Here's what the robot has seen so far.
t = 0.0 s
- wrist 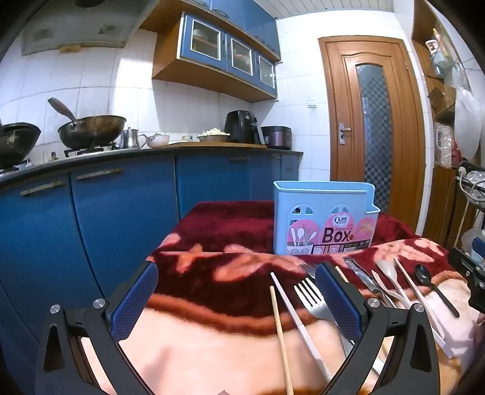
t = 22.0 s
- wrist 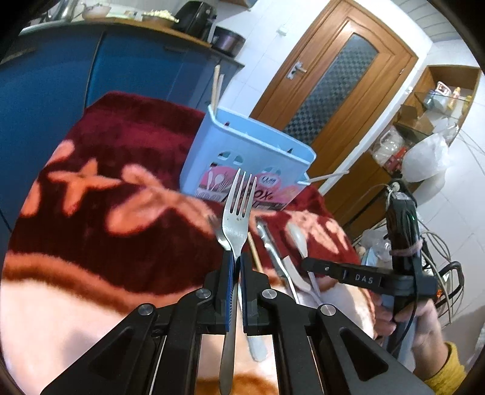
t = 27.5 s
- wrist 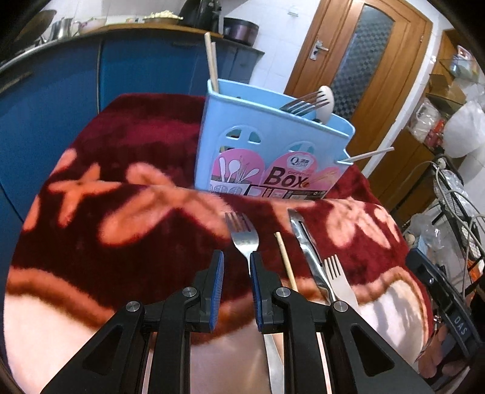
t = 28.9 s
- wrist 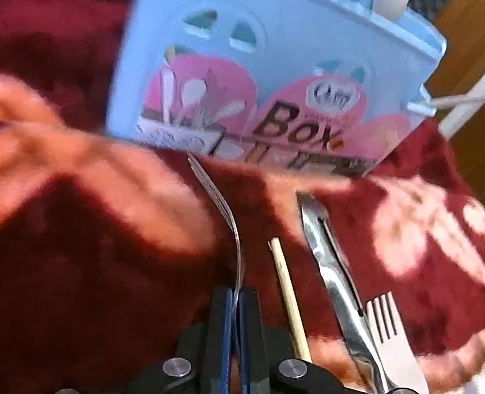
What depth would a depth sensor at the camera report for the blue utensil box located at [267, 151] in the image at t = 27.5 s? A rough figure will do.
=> Around 17 centimetres.
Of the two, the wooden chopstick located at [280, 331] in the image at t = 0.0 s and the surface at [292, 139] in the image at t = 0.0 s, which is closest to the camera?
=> The wooden chopstick located at [280, 331] in the image at t = 0.0 s.
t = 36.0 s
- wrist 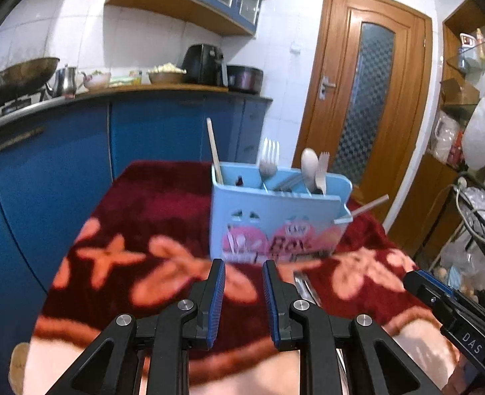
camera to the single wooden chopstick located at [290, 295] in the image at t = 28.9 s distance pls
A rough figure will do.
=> Around 15 centimetres.
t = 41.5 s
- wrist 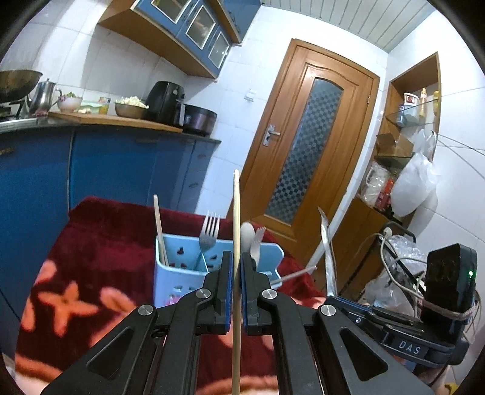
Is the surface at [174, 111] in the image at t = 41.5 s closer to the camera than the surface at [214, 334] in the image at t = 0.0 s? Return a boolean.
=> False
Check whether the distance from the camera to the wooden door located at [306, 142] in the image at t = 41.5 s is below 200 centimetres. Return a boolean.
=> True
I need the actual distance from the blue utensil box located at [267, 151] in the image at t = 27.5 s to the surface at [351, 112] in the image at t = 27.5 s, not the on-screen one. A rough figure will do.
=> Around 142 centimetres.
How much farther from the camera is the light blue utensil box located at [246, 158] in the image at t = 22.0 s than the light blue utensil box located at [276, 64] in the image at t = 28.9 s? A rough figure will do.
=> 7 centimetres.
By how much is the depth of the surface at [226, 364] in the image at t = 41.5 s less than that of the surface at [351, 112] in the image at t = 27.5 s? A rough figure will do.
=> 92 centimetres.
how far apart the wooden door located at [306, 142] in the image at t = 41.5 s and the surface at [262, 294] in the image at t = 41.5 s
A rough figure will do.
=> Around 151 centimetres.
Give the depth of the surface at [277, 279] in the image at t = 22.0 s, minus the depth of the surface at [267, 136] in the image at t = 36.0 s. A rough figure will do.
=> -137 centimetres.
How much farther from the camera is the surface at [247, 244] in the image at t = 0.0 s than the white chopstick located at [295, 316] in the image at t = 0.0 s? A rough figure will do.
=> Around 19 centimetres.
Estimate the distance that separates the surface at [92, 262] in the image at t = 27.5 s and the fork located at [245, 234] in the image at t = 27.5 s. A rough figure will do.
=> Around 13 centimetres.
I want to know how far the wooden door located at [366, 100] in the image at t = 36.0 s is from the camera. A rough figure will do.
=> Around 114 centimetres.
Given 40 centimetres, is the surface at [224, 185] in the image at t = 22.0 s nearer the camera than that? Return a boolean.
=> True
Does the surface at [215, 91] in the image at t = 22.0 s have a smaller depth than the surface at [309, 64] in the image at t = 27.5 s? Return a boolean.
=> True
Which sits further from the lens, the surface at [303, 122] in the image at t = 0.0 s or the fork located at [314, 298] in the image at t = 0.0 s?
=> The surface at [303, 122] in the image at t = 0.0 s.
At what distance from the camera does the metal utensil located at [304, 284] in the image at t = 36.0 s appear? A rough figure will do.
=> Around 23 centimetres.
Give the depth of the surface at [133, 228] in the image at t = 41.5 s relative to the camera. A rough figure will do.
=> Around 37 centimetres.
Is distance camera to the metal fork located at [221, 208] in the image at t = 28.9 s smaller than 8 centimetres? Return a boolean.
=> False
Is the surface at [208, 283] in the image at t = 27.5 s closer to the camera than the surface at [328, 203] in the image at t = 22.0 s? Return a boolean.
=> True
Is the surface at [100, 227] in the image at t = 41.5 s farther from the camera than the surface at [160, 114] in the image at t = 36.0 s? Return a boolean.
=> False
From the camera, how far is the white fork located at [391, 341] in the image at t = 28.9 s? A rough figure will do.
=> Around 16 centimetres.
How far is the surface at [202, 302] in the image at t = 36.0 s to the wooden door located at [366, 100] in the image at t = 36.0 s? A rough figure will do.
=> Around 156 centimetres.
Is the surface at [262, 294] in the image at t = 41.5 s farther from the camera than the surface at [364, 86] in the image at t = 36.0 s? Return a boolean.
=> False
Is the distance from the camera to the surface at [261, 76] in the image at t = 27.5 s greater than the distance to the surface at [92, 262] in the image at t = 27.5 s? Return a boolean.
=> True
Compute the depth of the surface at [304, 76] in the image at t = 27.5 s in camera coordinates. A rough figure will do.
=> Around 108 centimetres.
